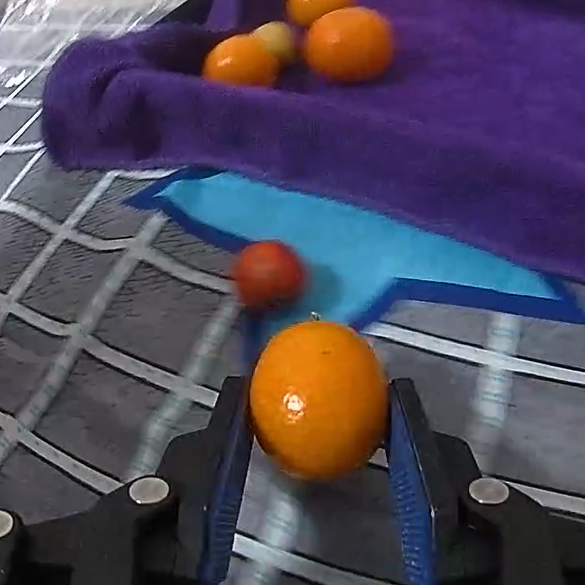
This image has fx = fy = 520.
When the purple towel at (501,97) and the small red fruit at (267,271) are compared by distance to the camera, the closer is the small red fruit.
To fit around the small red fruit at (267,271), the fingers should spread two centimetres.
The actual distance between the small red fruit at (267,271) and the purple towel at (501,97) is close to fourteen centimetres.
